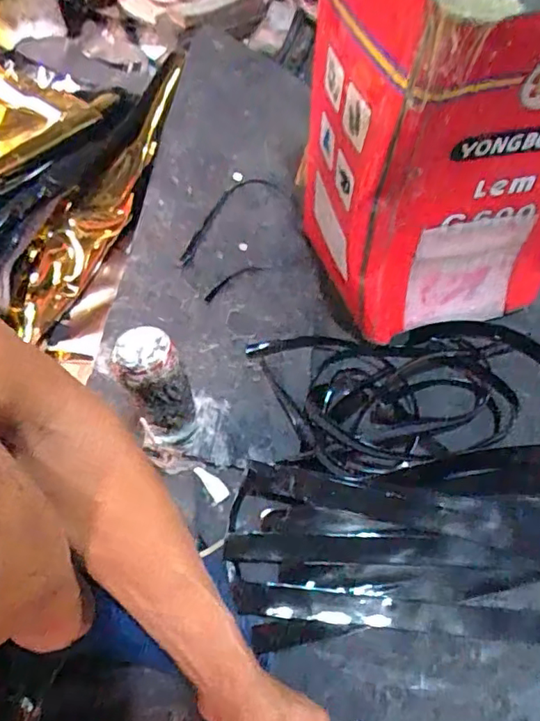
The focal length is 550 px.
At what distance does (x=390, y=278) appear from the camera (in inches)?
22.61

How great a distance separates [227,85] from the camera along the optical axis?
2.712 ft

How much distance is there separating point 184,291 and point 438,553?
413mm

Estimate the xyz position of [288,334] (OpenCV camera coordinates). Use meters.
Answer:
(0.022, -0.030, 0.652)

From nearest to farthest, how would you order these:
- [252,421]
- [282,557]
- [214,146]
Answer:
[282,557]
[252,421]
[214,146]

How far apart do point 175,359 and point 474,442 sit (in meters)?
0.316

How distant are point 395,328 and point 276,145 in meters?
0.355

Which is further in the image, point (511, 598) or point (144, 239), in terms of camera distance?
point (144, 239)

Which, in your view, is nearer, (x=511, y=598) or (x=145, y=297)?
(x=511, y=598)

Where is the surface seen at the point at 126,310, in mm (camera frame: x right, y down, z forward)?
(-167, -58, 662)

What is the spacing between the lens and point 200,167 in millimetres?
767

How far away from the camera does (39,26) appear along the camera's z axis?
1.108 meters

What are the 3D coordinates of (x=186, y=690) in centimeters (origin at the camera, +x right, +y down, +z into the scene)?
(-7.0, 27.7, 45.5)

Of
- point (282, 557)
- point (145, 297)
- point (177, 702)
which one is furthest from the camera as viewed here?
point (145, 297)

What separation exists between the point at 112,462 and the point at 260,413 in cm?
26.4

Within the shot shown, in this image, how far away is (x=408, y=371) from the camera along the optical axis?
604mm

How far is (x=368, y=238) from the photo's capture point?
53.1cm

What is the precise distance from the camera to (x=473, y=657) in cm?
45.8

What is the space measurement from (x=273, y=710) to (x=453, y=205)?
45.6 centimetres

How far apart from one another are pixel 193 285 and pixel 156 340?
236 millimetres

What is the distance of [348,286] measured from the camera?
0.584 m

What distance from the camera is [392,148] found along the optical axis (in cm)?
43.2
